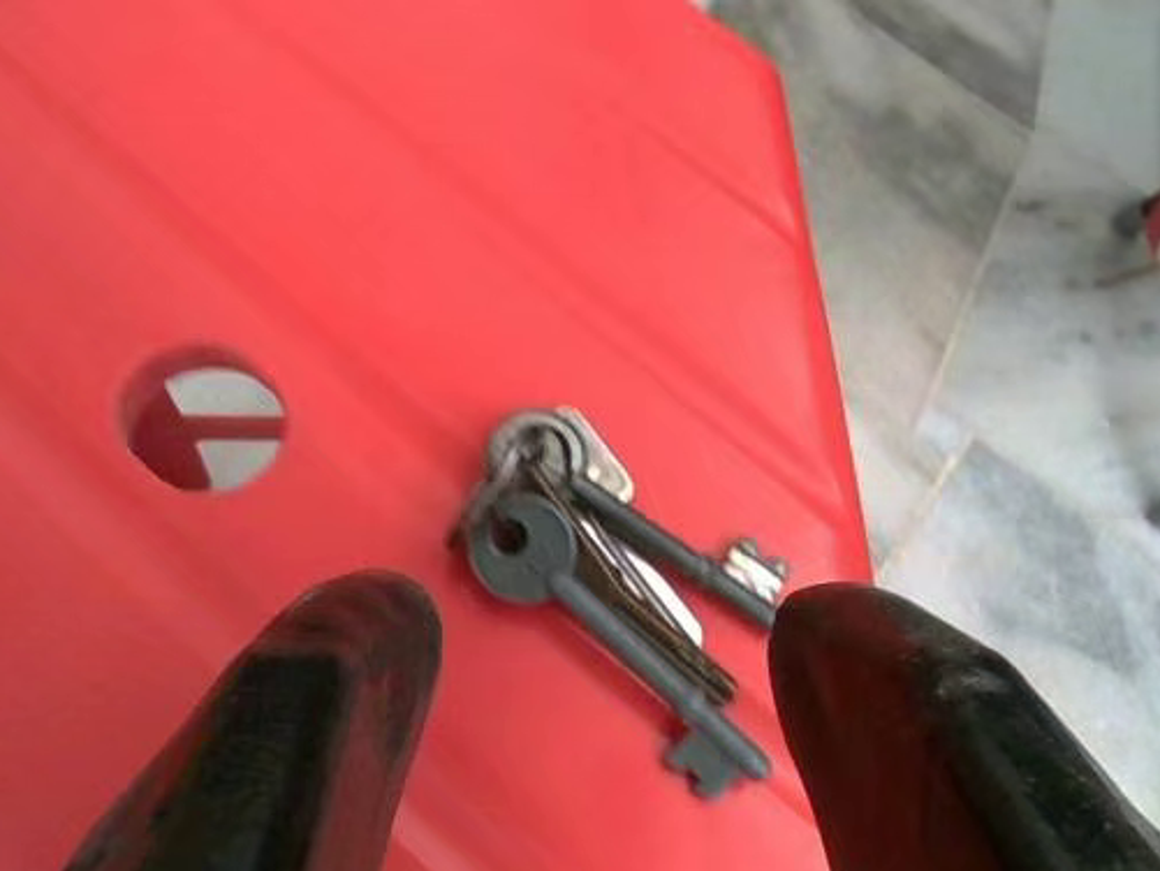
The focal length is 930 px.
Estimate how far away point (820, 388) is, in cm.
20.5
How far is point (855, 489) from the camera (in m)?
0.198
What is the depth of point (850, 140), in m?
0.813
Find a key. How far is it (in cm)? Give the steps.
Position in the image: (522, 545)
Edge pixels: (488, 515), (750, 777)
Size in the image = sqrt((750 - 488)^2 + (777 - 515)^2) = 371 px
True size ≈ 6.6 cm
Depth = focal length * true size / size in the image = 930 * 6.6 / 371 = 16.5 cm
